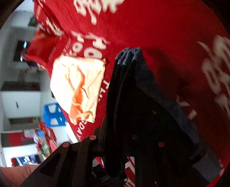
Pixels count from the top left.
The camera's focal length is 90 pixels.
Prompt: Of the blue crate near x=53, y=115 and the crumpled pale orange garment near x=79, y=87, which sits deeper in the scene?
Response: blue crate

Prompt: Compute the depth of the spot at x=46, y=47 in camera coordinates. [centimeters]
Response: 71

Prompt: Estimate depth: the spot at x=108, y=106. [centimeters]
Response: 11

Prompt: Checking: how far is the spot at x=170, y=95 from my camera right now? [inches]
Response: 9

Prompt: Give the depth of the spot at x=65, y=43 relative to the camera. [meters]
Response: 0.60

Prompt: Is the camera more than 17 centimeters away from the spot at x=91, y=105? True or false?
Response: true

